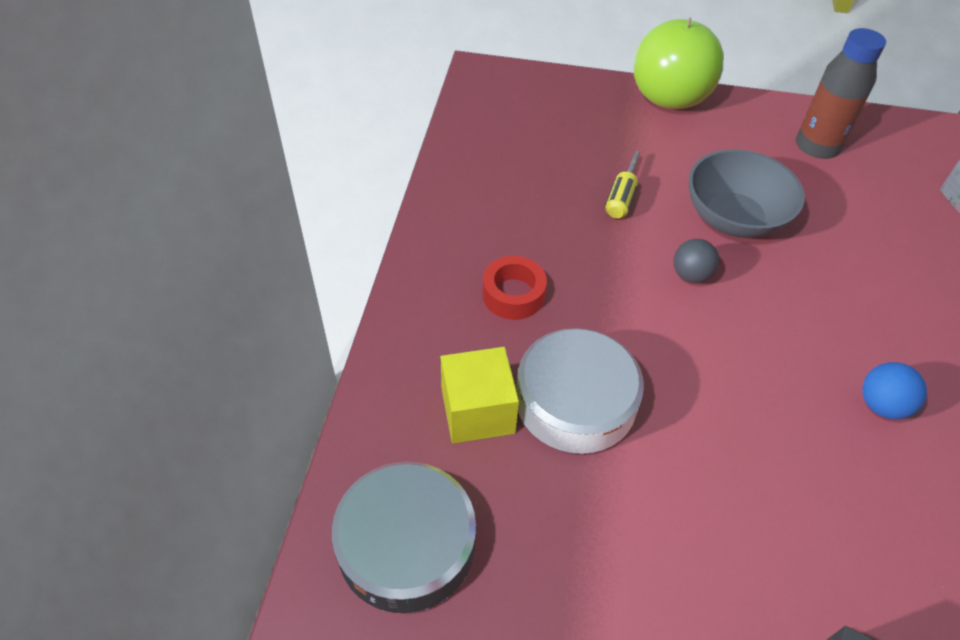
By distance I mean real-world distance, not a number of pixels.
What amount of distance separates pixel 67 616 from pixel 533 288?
0.48 m

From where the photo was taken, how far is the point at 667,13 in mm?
2157

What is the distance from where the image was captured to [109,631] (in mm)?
738

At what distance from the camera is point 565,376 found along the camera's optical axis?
52.6 centimetres

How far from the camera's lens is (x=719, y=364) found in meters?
0.58

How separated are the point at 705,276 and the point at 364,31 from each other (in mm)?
1712

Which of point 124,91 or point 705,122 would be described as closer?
point 124,91

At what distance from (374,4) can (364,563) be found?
78.56 inches

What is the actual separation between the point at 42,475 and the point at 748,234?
1.907 ft

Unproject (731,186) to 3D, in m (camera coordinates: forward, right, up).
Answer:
(0.682, 0.219, 0.116)

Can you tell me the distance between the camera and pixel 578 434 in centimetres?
50.5

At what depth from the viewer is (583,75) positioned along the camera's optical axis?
2.583 ft

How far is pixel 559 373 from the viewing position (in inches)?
20.75

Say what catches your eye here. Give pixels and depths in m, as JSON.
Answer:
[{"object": "screwdriver", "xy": [622, 192], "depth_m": 0.657}, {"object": "can", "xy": [404, 537], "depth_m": 0.455}]

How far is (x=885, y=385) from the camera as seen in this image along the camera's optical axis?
528 mm

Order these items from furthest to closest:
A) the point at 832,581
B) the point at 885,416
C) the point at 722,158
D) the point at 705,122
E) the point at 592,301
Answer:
the point at 705,122, the point at 722,158, the point at 592,301, the point at 885,416, the point at 832,581

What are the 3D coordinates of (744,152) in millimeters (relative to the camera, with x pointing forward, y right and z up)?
(671, 227, 143)

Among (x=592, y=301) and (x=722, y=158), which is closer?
(x=592, y=301)
